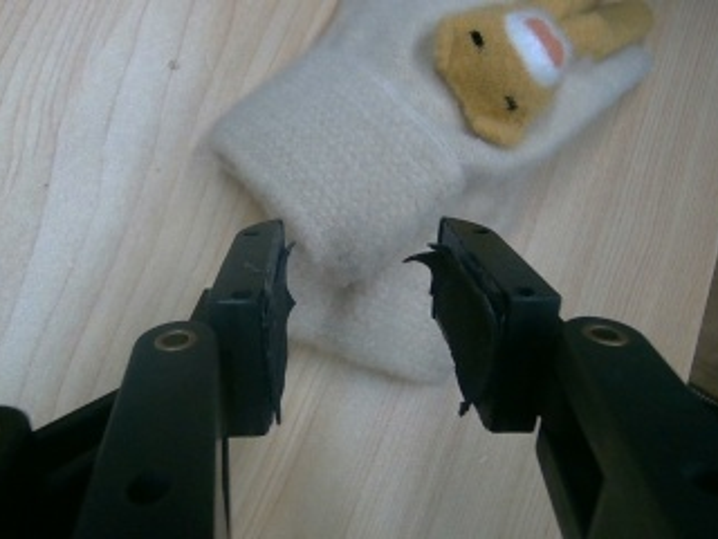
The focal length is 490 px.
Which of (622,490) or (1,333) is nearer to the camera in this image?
(622,490)

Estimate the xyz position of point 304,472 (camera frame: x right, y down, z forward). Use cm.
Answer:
(-1.9, 6.8, 16.3)

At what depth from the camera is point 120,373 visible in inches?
6.07

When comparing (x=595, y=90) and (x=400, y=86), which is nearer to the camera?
(x=400, y=86)

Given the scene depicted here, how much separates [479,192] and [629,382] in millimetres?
112

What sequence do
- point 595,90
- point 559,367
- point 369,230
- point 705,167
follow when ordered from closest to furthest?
point 559,367 → point 369,230 → point 595,90 → point 705,167

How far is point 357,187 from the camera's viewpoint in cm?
14.4

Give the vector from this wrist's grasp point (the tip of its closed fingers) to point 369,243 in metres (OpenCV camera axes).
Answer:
(0.005, -0.003, 0.036)

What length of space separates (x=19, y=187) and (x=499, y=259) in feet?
0.512

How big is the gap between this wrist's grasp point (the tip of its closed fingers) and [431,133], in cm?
6.1

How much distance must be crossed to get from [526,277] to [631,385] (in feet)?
0.083

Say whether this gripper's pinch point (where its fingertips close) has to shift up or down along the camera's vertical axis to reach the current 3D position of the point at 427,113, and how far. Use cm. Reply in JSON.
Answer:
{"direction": "up", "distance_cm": 4.4}

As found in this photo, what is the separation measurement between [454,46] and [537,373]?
4.25 inches

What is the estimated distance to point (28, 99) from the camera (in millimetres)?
162

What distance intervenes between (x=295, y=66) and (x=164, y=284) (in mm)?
86

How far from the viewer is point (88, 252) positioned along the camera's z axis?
0.518 feet

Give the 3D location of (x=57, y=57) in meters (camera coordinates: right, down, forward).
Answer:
(-0.108, -0.076, 0.166)

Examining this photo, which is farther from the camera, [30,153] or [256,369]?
[30,153]

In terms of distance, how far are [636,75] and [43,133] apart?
23.4 centimetres

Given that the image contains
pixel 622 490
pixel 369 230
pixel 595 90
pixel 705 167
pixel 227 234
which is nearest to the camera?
pixel 622 490

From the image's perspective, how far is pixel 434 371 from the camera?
170mm

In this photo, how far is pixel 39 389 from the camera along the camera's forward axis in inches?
5.82

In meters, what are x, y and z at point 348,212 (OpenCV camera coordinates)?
(-0.003, -0.017, 0.143)

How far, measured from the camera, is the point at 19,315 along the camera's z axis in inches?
5.90

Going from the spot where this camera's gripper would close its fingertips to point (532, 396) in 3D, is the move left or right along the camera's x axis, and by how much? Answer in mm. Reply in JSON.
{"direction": "right", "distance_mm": 31}

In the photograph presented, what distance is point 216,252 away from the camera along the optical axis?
16.8 centimetres

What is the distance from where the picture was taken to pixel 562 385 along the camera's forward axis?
0.076 m
